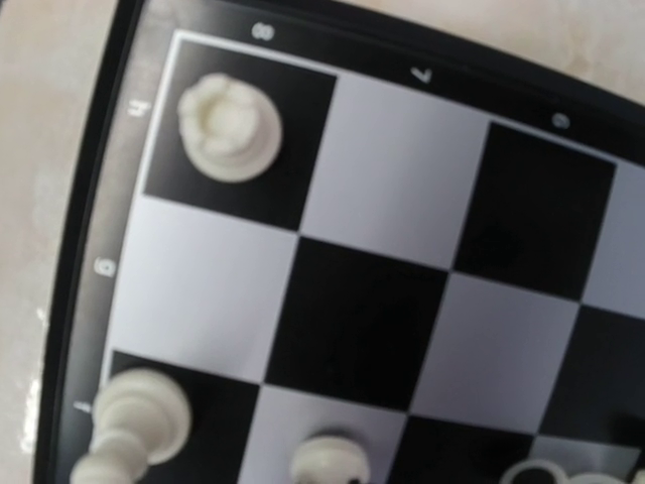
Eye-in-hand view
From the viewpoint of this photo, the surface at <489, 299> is 4.1 inches away.
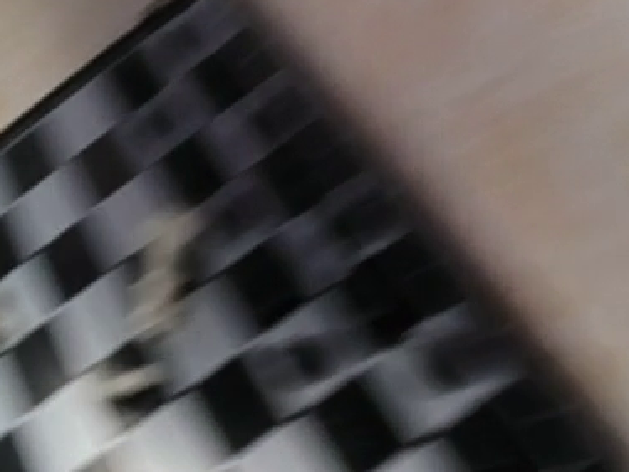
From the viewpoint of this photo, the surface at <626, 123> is 11.9 inches away.
